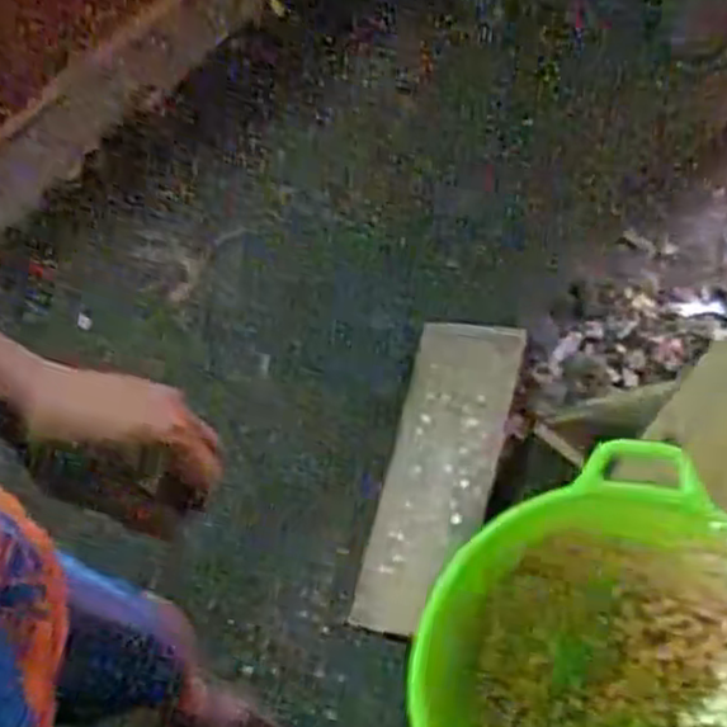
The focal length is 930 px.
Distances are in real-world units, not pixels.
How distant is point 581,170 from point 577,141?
59 millimetres

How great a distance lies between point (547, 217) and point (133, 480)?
4.543ft

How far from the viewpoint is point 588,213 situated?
5.860 feet

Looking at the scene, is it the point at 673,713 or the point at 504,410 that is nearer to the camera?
the point at 673,713

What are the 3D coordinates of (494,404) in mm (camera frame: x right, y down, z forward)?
(201, 63, 1421)

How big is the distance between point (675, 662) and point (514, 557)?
11.8 centimetres

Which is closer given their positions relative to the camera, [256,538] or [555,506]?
[555,506]

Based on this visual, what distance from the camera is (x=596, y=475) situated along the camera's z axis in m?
0.483

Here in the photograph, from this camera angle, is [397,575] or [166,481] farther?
[397,575]

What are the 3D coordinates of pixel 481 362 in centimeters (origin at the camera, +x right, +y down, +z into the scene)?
(18.6, -0.1, 145.6)

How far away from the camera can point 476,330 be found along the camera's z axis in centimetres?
152.2

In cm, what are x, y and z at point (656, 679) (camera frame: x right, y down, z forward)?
(17.2, 18.6, 52.6)

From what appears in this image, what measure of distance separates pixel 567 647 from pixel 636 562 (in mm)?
66

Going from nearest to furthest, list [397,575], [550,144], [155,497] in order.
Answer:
[155,497], [397,575], [550,144]

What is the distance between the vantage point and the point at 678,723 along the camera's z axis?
0.515 metres

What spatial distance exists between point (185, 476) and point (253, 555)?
61mm

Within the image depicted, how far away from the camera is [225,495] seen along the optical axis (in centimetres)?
55.5

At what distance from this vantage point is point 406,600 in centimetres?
135.6

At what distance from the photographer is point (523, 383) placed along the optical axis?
5.002ft

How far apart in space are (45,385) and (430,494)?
934 millimetres

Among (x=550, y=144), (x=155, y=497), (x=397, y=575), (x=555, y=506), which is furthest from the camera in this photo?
(x=550, y=144)

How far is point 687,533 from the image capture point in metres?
0.482

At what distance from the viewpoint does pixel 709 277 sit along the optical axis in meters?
1.760
